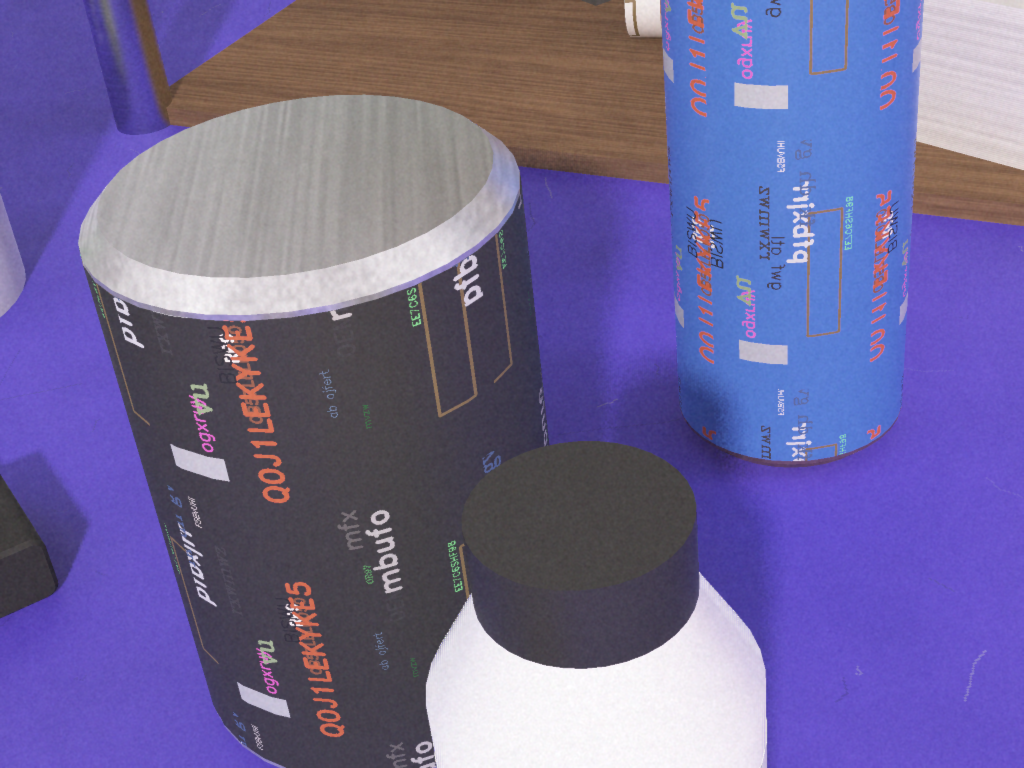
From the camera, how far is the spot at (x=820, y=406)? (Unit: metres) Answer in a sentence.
I'd say 0.337 m.
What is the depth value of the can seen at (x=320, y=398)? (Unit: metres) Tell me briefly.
0.232 m from the camera.
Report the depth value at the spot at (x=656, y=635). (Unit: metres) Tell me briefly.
Around 0.189 m.
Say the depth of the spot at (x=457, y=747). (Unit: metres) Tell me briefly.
0.199 m from the camera.
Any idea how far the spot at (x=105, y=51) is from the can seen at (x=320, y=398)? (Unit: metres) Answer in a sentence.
It comes to 0.342 m.
